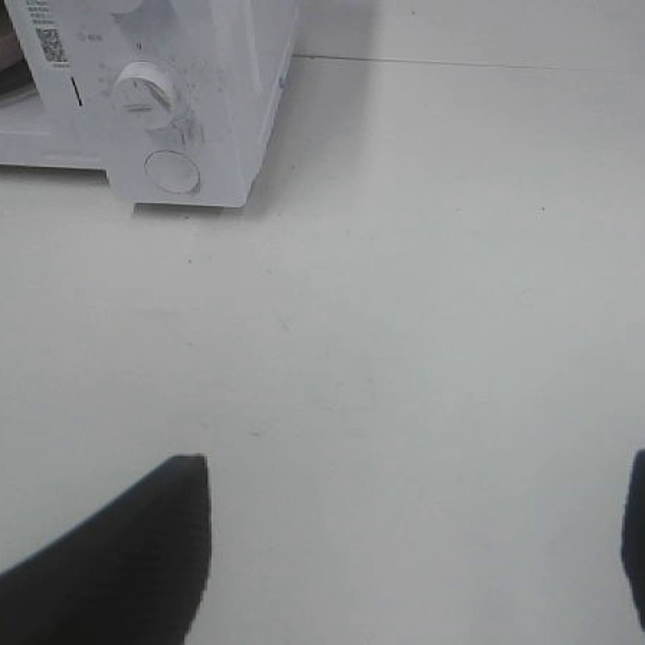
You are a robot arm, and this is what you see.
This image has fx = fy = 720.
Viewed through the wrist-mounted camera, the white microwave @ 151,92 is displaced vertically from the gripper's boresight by 4.4 cm up.
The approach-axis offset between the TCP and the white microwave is 35.5 cm.
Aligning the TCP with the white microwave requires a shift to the left.
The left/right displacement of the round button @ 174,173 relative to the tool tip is 15.9 cm to the left.
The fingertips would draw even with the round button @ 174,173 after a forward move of 40.4 cm.
